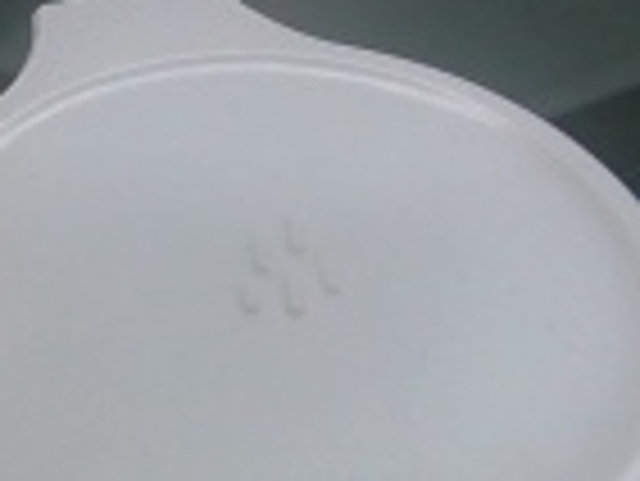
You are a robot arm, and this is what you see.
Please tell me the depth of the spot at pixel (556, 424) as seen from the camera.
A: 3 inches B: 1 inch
A
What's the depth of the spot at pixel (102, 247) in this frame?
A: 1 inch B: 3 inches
B
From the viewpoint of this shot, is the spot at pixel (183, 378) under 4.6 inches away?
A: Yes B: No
A
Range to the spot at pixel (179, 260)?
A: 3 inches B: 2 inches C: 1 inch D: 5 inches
A
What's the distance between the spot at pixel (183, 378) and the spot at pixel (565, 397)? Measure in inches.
1 inch.
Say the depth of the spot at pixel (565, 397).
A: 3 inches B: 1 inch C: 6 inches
A
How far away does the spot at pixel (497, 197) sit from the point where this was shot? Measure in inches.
4 inches.
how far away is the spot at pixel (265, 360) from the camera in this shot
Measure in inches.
3 inches.
